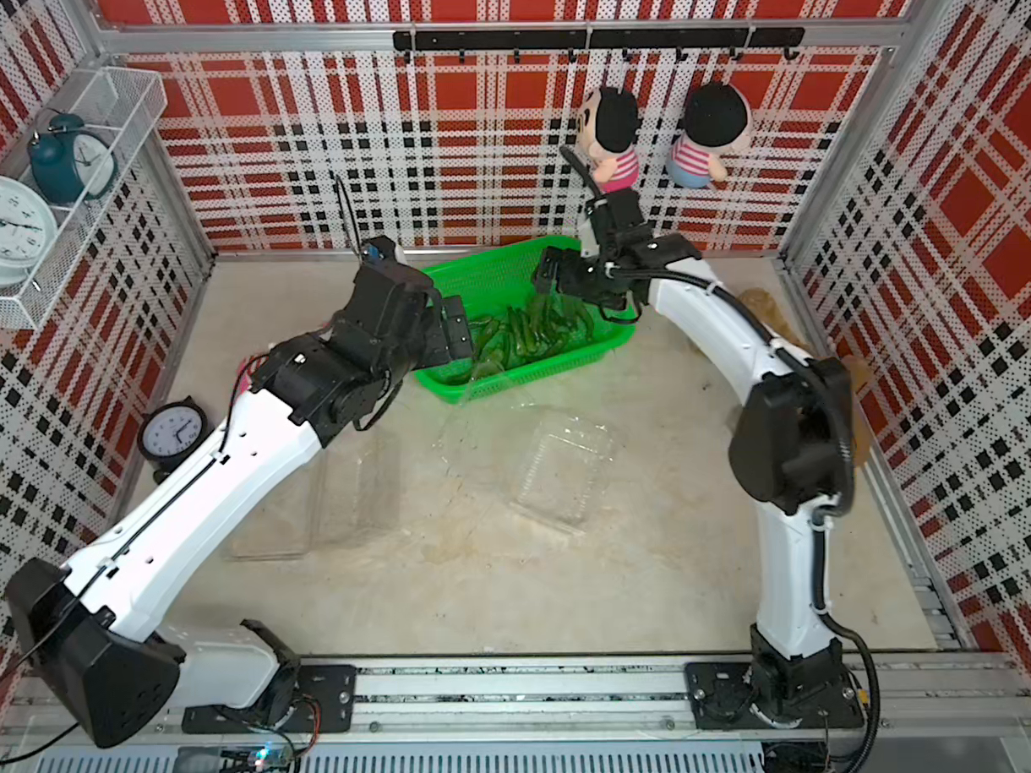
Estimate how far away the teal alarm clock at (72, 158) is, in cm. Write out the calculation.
Actual size: about 11.1 cm
Opposite edges: (72, 113), (72, 202)
Size in pixels = 202 - 113 = 89 px
Focal length: about 620 px
Distance = focal length * actual size / size in pixels = 620 * 11.1 / 89 = 77.3 cm
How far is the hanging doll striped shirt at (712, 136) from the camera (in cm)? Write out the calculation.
Actual size: about 16.4 cm
Opposite edges: (698, 189), (725, 83)
Size in pixels = sqrt((725 - 698)^2 + (189 - 83)^2) = 109 px
Distance = focal length * actual size / size in pixels = 620 * 16.4 / 109 = 93.3 cm
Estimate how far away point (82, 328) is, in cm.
89.9
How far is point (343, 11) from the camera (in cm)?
90.5
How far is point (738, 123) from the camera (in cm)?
93.7
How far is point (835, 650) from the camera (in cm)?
64.9
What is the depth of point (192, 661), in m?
0.501
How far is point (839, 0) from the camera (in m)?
0.896
